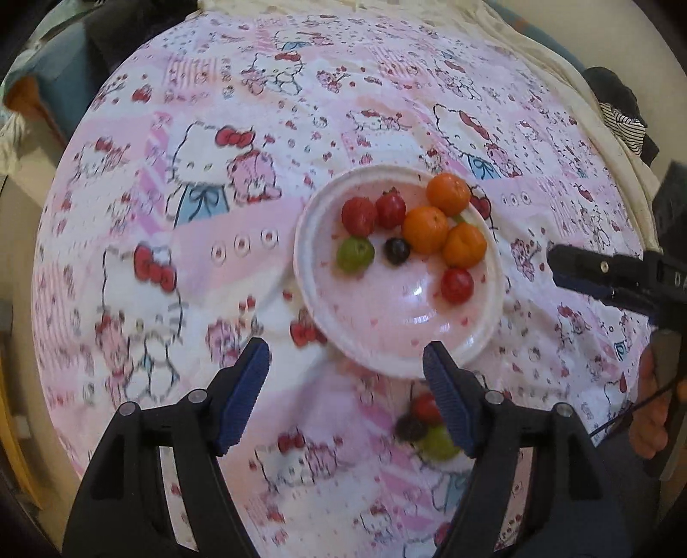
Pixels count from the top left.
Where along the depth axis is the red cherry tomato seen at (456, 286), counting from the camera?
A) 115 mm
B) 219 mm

B)

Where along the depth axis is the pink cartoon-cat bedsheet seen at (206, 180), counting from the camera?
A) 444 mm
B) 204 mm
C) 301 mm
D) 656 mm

B)

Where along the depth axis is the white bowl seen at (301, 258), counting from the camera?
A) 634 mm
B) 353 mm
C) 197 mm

C)

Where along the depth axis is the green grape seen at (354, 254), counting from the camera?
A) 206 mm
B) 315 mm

A)

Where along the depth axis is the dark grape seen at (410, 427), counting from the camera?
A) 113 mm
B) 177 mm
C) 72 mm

B)

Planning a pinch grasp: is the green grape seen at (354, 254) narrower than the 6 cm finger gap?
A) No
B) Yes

B)

